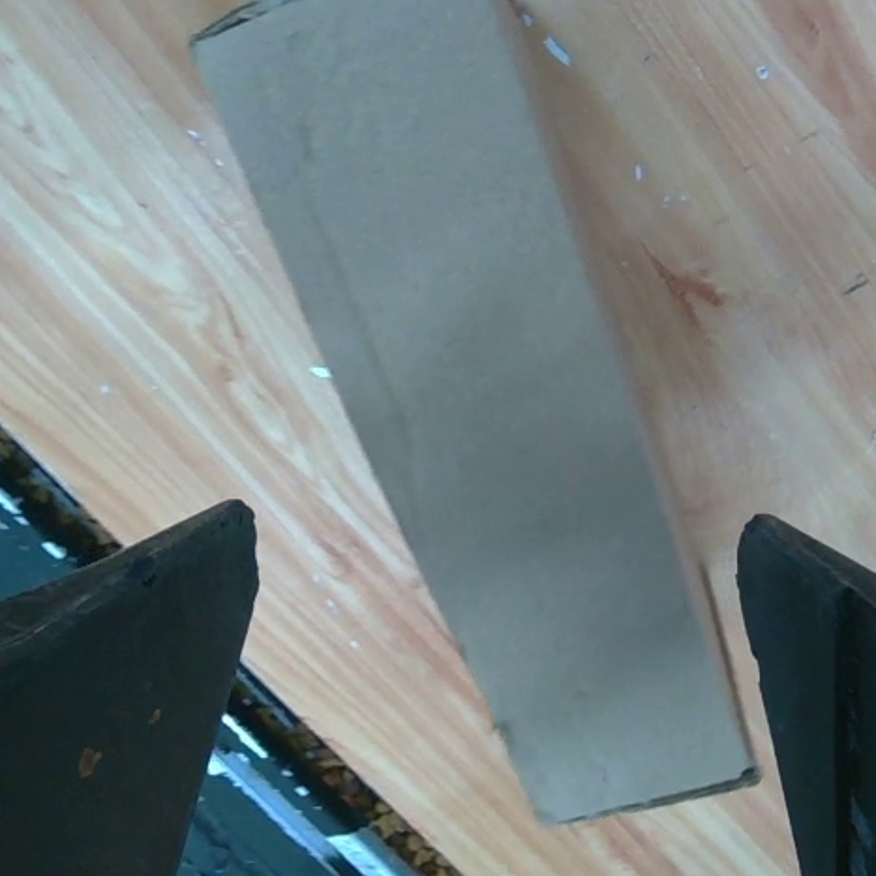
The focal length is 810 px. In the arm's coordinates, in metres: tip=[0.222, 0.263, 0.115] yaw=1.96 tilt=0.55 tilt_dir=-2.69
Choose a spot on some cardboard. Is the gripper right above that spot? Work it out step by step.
Cardboard: pixel (361, 70)
Spot straight below the gripper: (497, 507)
Error right in the image ≈ -0.021 m
Error up in the image ≈ 0.079 m
Image right, in the arm's axes = (cos(yaw), sin(yaw)) = (cos(1.96), sin(1.96)) = (-0.379, 0.925)
Image up, in the arm's axes = (-sin(yaw), cos(yaw)) = (-0.925, -0.379)
Move = error right × image right + error up × image up = -0.021 × (-0.379, 0.925) + 0.079 × (-0.925, -0.379) = (-0.065, -0.049) m
New position = tip + move = (0.222, 0.263) + (-0.065, -0.049) = (0.157, 0.214) m
Length of the move = √((-0.065)² + (-0.049)²) = 0.081 m
Lined up (within 0.02 m)? 0.081 ≥ 0.02, so no
